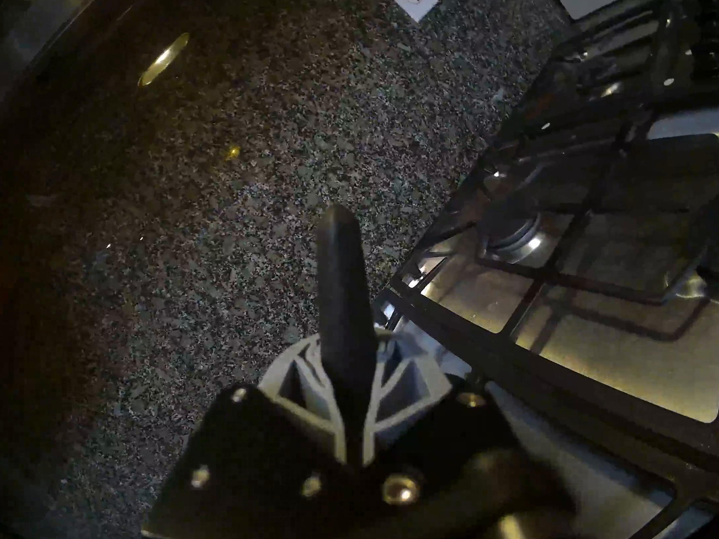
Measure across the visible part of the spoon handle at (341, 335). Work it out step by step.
True size ≈ 1.8 cm
Edge pixels: (319, 337), (375, 333)
Apparent size = √((375 - 319)² + (337 - 333)²) = 56 px
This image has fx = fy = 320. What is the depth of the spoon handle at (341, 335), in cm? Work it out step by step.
Depth = focal length × true size / apparent size = 320 × 1.8 / 56 = 10.3 cm
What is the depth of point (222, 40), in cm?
44.3
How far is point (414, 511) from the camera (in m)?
0.047
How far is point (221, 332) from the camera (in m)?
0.477
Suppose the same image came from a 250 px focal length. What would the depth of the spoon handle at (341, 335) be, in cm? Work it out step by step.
Depth = focal length × true size / apparent size = 250 × 1.8 / 56 = 8.0 cm
